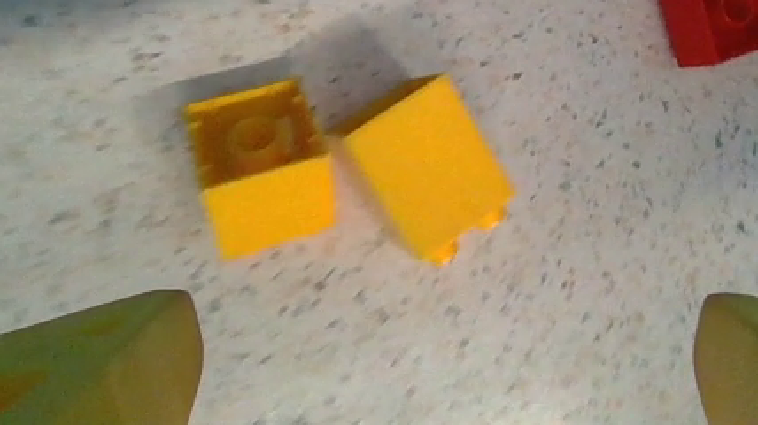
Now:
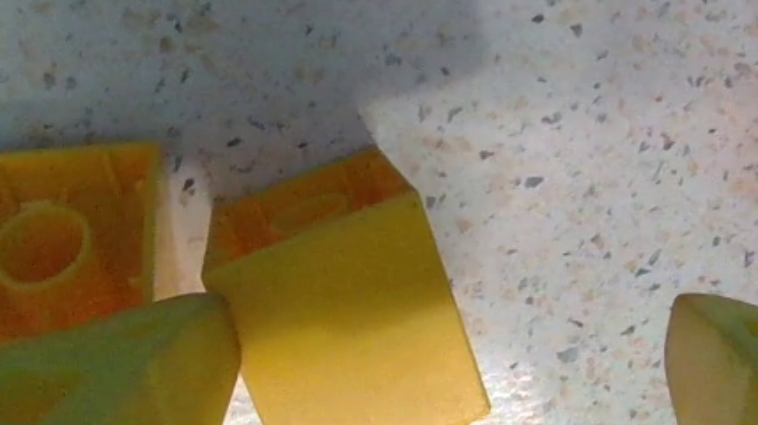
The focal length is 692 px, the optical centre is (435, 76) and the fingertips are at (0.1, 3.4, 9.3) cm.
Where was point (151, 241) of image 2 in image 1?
[313, 120]
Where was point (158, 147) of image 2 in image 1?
[299, 80]
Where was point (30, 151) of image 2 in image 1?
[230, 95]
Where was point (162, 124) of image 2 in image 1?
[292, 75]
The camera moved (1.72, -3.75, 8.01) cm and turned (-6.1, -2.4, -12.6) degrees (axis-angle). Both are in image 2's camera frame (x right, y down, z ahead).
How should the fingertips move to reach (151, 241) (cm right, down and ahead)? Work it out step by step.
Match in image 1: (313, 120)
Lens distortion: small
Without the rotation = (313, 120) rotated by (6.1, 2.4, 12.6) degrees = (344, 22)
Disparity in y = 22 - 241 = -219 px
Pixels from centre = 22 - 76 = -54 px
Depth = (focal length × move down - pixels from centre × move ahead) / disparity = (692 × (-3.75) - (-54) × 8.01) / (-219) = (-2595 - (-432.54)) / (-219) = -2162.46 / (-219) = 9.9 cm
Right of the camera = (x - centre x) × depth / focal length = (151 - 435) × 9.9 / 692 = -4.1 cm
Down from the camera = (y - centre y) × depth / focal length = (241 - 76) × 9.9 / 692 = 2.4 cm
Offset = (right, down, depth) - fingertips = (-4.1, 2.4, 9.9) - (0.1, 3.4, 9.3) = (-4.2, -1.0, 0.6) cm
Is that point where the fingertips would close? maybe
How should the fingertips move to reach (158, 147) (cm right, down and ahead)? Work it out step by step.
Match in image 1: (299, 80)
Lens distortion: small
Without the rotation = (299, 80) rotated by (6.1, 2.4, 12.6) degrees = (338, -20)
Disparity in x = 338 - 158 = 180 px
Pixels from centre = 338 - 435 = -97 px
Depth = (focal length × move right - pixels from centre × move ahead) / disparity = (692 × 1.72 - (-97) × 8.01) / 180 = (1190.24 - (-776.97)) / 180 = 1967.21 / 180 = 10.9 cm
Right of the camera = (x - centre x) × depth / focal length = (158 - 435) × 10.9 / 692 = -4.4 cm
Down from the camera = (y - centre y) × depth / focal length = (147 - 76) × 10.9 / 692 = 1.1 cm
Offset = (right, down, depth) - fingertips = (-4.4, 1.1, 10.9) - (0.1, 3.4, 9.3) = (-4.5, -2.3, 1.6) cm
Is that point where the fingertips would close? no
